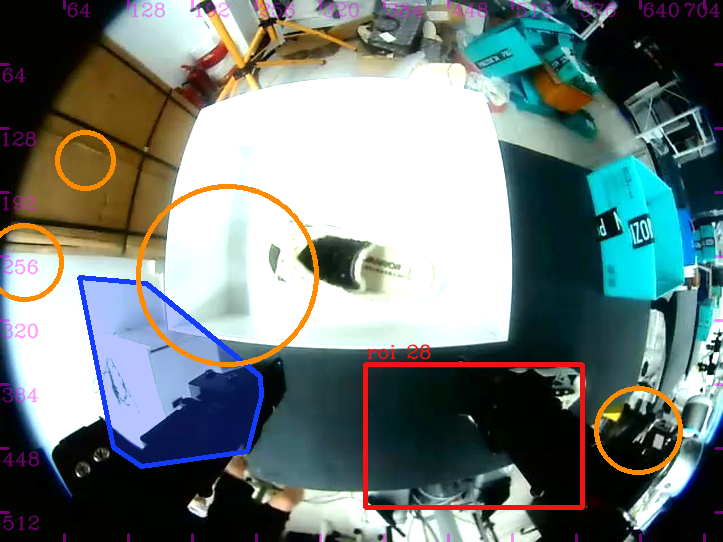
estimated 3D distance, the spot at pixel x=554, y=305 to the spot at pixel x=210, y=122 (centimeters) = 64.6
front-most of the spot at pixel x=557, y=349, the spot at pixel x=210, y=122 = spot at pixel x=210, y=122
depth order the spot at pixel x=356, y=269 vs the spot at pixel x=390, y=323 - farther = spot at pixel x=390, y=323
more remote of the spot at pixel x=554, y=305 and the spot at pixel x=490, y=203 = spot at pixel x=554, y=305
